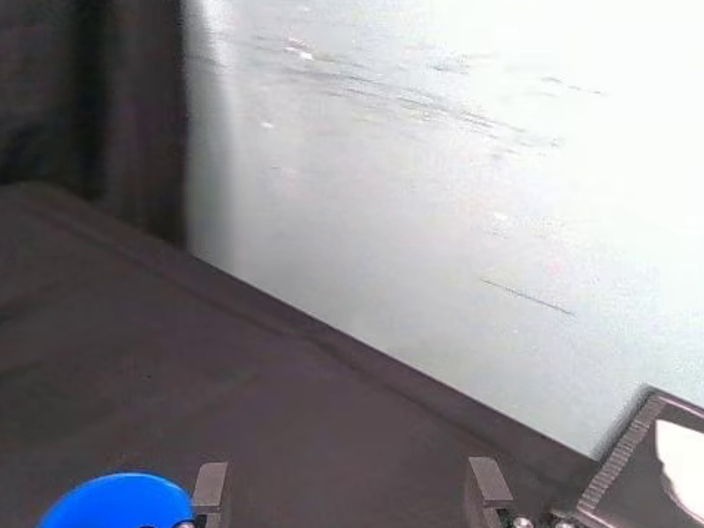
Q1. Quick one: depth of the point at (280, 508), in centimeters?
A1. approximately 36.7 cm

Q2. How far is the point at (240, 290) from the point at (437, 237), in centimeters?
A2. approximately 28.6 cm

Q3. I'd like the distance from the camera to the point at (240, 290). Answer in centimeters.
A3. approximately 60.3 cm

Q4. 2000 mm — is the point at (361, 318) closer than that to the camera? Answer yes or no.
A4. yes

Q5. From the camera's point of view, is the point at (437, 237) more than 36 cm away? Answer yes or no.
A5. yes

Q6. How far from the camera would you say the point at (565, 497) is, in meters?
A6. approximately 0.273 m

